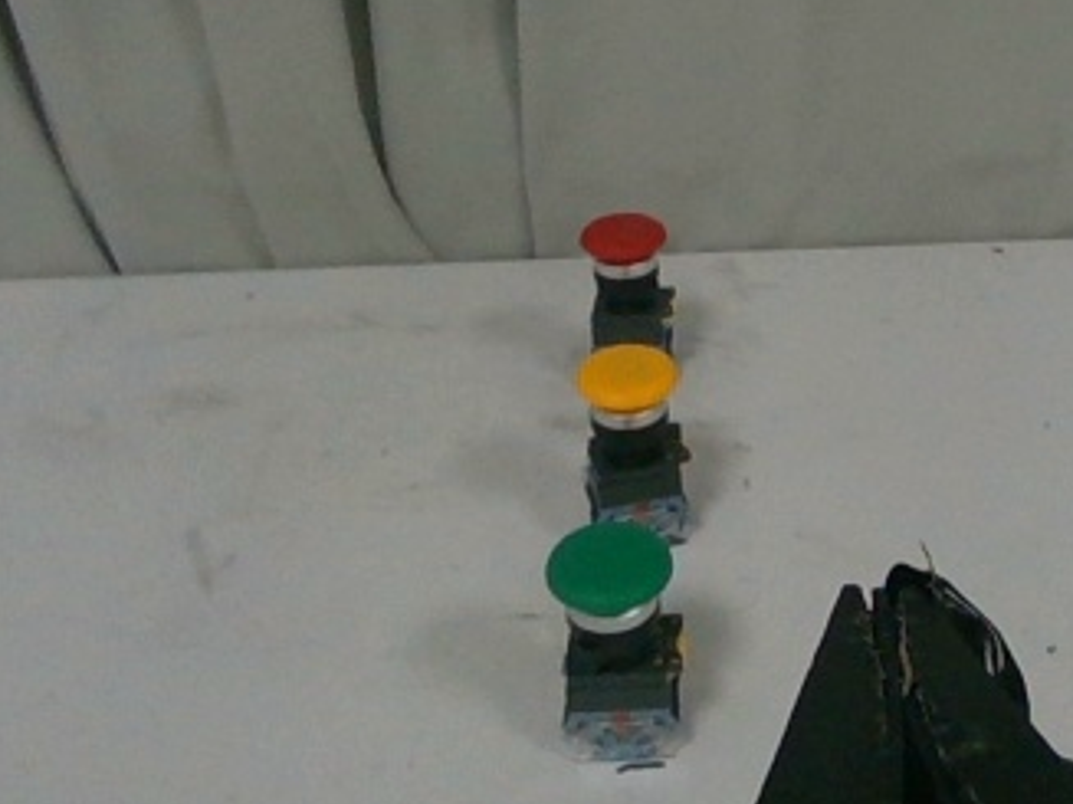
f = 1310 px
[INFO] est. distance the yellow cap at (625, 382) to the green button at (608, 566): 9.8 cm.
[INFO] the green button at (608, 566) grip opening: 3.7 cm.
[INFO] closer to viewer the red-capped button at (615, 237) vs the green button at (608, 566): The green button.
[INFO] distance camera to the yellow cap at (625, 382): 47.3 cm.
